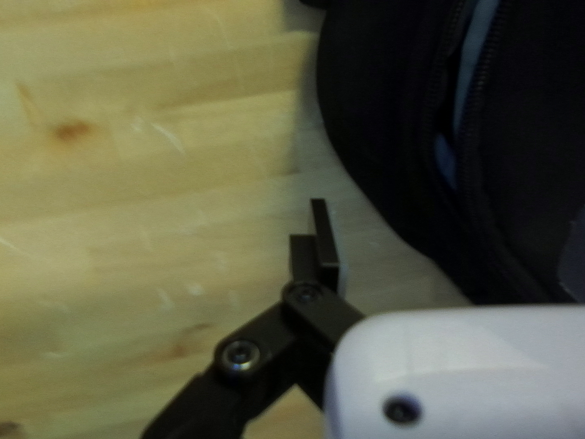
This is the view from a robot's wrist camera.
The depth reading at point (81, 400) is 0.333 meters.
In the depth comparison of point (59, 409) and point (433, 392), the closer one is point (433, 392).
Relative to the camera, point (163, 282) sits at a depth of 0.305 meters.
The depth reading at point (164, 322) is 0.320 meters.
